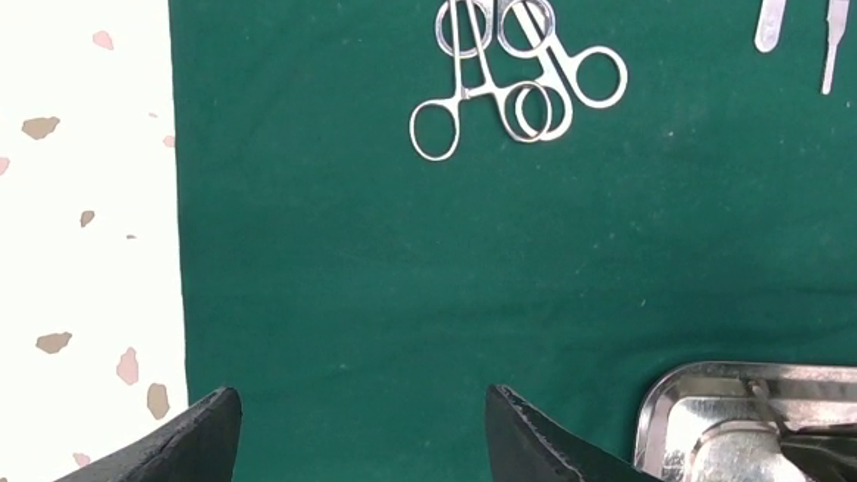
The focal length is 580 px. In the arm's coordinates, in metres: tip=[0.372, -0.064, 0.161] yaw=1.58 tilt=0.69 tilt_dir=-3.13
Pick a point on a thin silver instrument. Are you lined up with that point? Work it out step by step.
Thin silver instrument: pixel (773, 22)
Where the gripper would land if lowered straight down: (376, 306)
Error right in the image: about 0.189 m
Error up in the image: about 0.137 m
Image right, in the arm's axes = (cos(yaw), sin(yaw)) = (cos(1.58), sin(1.58)) = (-0.009, 1.000)
Image up, in the arm's axes = (-sin(yaw), cos(yaw)) = (-1.000, -0.009)
Move = error right * image right + error up * image up = 0.189 * (-0.009, 1.000) + 0.137 * (-1.000, -0.009) = (-0.139, 0.188) m
Target = tip + move = (0.372, -0.064) + (-0.139, 0.188) = (0.233, 0.124) m
Length of the move = sqrt((-0.139)^2 + 0.188^2) = 0.234 m
Lined up (within 0.02 m)? 0.234 >= 0.02, so no
